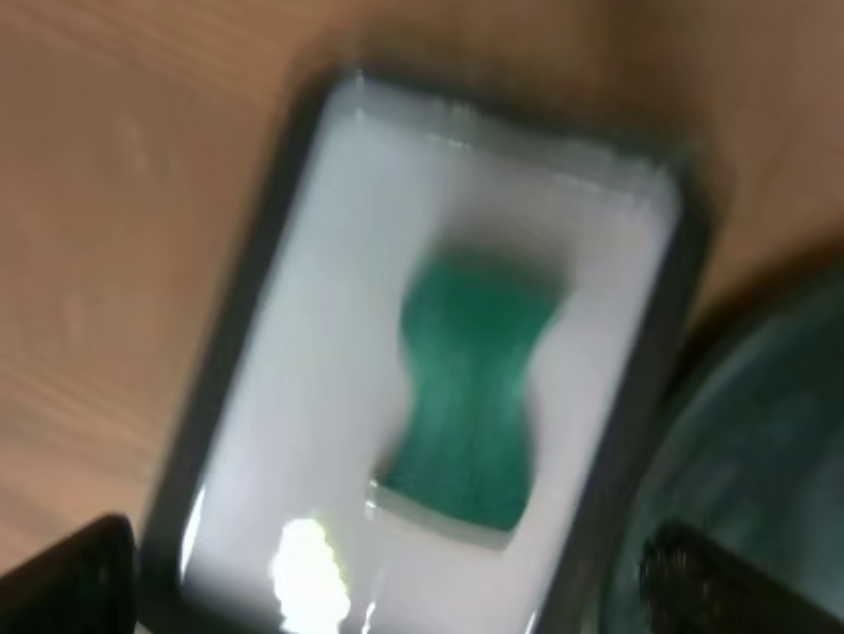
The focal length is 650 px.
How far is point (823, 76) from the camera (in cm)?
30.6
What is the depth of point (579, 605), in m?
0.296
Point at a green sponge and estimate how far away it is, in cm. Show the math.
Pixel: (474, 391)
Edge pixels: (448, 515), (488, 253)
Size in pixels = √((488 - 448)² + (515 - 253)²) = 265 px
True size ≈ 12.3 cm
Depth = focal length · true size / size in pixels = 650 · 12.3 / 265 = 30.2 cm
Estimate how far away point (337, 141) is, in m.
0.319
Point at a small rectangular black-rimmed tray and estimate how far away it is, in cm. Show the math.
Pixel: (248, 363)
Edge pixels: (212, 334), (636, 465)
Size in pixels = √((636 - 212)² + (465 - 334)²) = 444 px
True size ≈ 21.1 cm
Depth = focal length · true size / size in pixels = 650 · 21.1 / 444 = 30.9 cm
